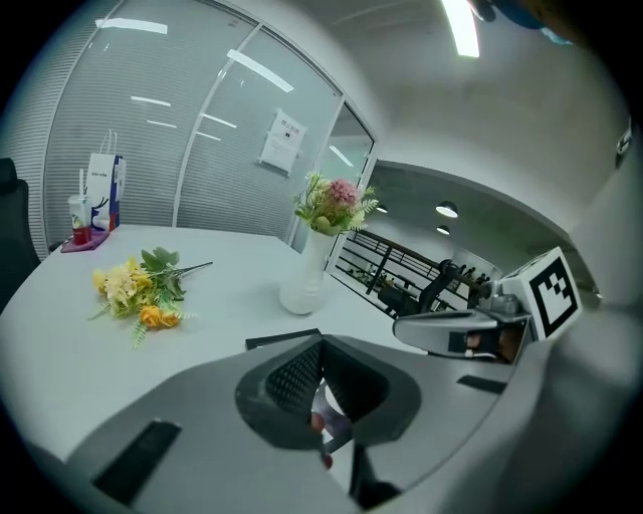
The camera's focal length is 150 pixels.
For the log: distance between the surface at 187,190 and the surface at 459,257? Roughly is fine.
21ft.

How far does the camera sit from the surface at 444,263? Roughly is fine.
4ft.

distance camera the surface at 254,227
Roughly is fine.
4ft.

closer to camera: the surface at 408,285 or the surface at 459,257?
The surface at 408,285.

